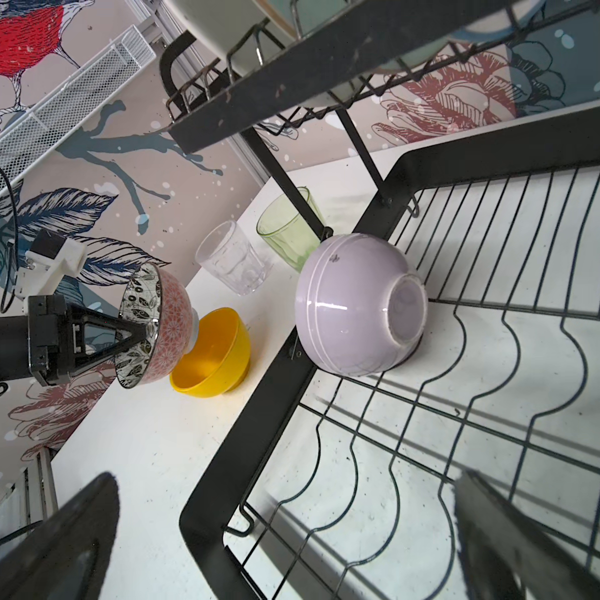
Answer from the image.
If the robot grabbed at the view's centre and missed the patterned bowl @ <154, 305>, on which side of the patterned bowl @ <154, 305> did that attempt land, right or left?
right
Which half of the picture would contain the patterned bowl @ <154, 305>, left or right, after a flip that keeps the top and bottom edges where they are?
right
